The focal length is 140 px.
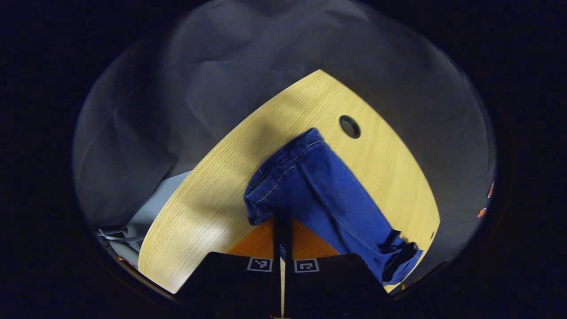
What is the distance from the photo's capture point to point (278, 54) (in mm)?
224
